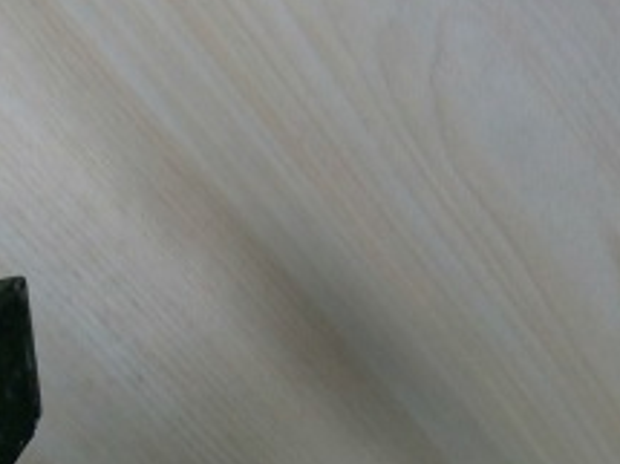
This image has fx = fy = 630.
So is the surface at (x=422, y=134) further from the camera than 9.6 centimetres, would you say?
yes
Quick one: depth of the surface at (x=188, y=364) (centimeters)?
15.6
Any idea how far the surface at (x=422, y=134) is from the surface at (x=90, y=128) (centimeters)?
8.0
How far from the camera would you say the surface at (x=200, y=208) is (centimeters)?
15.3
Estimate the distance from the camera to the surface at (x=494, y=246). Give it in centimeters.
16.0
Estimate how far from the lens the surface at (x=76, y=361) is. Give it in centimeters.
15.4
